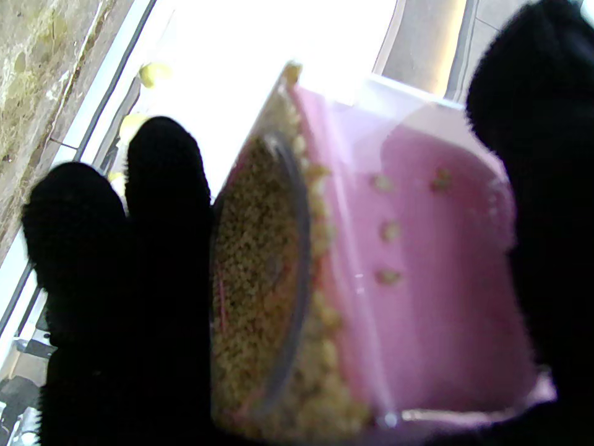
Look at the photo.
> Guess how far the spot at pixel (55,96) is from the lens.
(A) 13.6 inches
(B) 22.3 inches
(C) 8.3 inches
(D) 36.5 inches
A
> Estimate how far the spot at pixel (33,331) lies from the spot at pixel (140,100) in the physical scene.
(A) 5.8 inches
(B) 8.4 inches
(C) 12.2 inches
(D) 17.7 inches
C
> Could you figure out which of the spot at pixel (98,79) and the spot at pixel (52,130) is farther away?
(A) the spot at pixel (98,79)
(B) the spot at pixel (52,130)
A
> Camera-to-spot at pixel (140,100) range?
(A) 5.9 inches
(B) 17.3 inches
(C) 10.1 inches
B
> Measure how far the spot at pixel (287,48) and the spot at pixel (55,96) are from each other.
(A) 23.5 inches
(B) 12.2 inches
B
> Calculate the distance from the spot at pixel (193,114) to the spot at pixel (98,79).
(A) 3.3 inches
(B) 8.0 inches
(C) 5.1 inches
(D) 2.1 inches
C
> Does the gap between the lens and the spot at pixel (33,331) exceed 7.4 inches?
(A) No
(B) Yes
B
